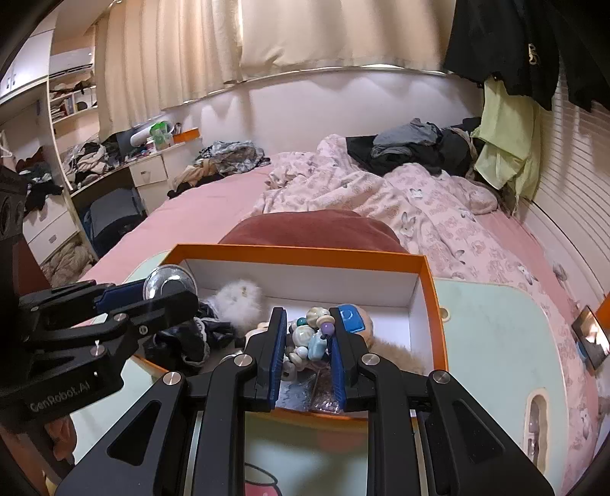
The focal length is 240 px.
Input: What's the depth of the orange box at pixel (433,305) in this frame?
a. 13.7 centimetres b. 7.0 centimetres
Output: a.
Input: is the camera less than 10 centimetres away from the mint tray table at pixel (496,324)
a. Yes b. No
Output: b.
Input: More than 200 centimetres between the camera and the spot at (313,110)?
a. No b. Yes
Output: a.
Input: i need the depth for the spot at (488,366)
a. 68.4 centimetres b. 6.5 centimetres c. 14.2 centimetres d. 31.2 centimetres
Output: c.
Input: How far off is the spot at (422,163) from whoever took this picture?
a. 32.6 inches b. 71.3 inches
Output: a.
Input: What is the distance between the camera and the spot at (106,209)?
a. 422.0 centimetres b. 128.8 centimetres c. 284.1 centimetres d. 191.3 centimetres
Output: b.
